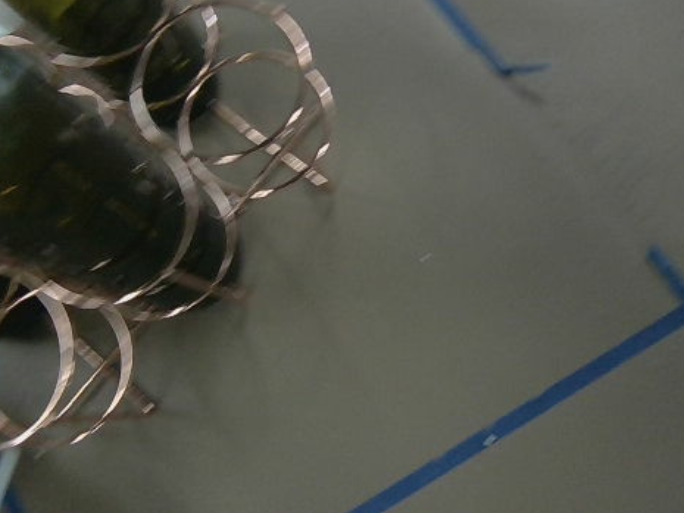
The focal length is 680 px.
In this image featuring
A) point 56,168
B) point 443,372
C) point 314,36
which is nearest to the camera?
point 56,168

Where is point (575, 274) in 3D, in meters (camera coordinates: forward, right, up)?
(0.389, 0.133, -0.010)

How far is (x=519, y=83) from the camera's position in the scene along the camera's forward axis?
41.6cm

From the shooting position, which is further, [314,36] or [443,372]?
[314,36]

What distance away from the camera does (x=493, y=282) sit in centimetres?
39.5

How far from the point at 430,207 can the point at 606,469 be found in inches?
6.77

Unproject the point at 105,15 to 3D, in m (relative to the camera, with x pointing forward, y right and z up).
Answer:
(0.321, -0.113, 0.115)

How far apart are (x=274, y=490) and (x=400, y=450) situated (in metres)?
0.075

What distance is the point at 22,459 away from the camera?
0.416m

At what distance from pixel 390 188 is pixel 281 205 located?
68 millimetres

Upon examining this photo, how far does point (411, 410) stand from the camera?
1.273 feet

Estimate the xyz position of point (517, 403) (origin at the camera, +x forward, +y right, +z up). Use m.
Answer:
(0.380, 0.096, -0.081)

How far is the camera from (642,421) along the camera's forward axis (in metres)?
0.369

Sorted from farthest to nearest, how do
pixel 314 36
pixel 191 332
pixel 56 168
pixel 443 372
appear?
pixel 314 36 → pixel 191 332 → pixel 443 372 → pixel 56 168

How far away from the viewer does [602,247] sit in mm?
390

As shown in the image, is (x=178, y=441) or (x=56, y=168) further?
(x=178, y=441)

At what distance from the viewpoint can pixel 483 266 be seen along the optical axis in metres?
0.398

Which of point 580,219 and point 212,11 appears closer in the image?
point 580,219

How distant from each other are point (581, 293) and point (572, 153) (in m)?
0.083

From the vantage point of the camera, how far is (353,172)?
0.420m

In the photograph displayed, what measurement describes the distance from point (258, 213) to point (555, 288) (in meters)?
0.182

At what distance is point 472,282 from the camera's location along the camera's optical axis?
0.397 m
